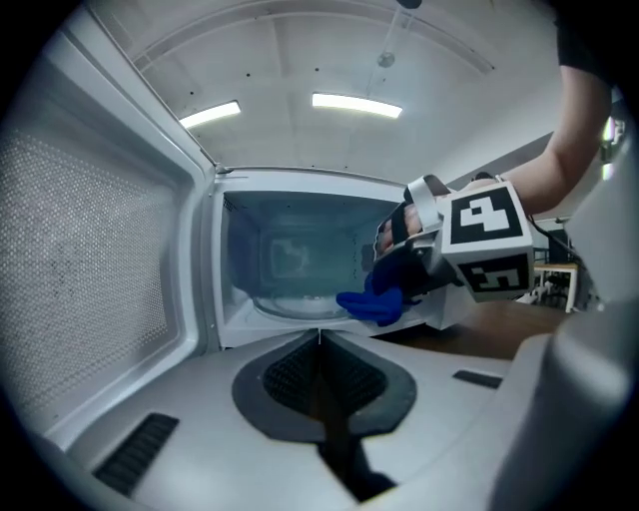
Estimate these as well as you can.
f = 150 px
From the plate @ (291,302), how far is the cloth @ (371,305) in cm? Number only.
16.7

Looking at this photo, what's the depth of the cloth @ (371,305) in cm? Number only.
19.1

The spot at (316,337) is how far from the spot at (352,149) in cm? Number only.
470.2

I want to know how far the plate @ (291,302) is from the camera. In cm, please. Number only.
29.5

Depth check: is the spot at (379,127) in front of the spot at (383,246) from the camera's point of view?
no

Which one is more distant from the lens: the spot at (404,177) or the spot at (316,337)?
spot at (404,177)

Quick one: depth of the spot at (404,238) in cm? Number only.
14.6

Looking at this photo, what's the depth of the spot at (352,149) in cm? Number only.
359.5

